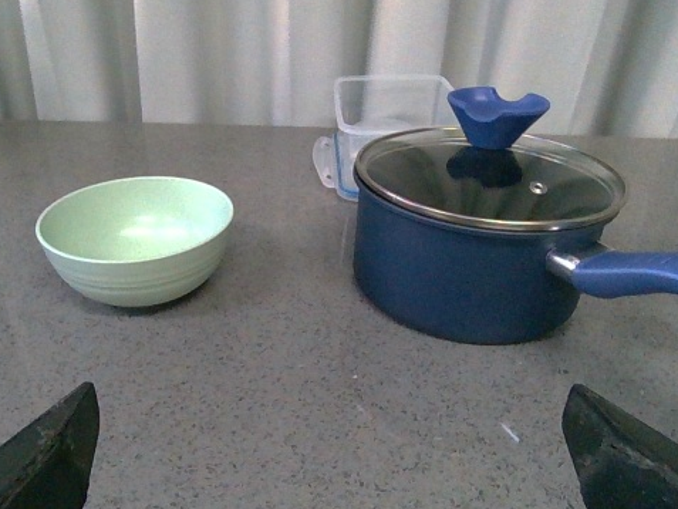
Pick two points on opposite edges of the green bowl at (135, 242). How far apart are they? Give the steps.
Physical span ≈ 12.1 cm
Edges: (40, 241), (225, 241)
Span in pixels = 225 - 40 = 185 px
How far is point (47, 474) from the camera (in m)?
0.080
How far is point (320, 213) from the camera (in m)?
0.527
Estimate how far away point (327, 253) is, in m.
0.462
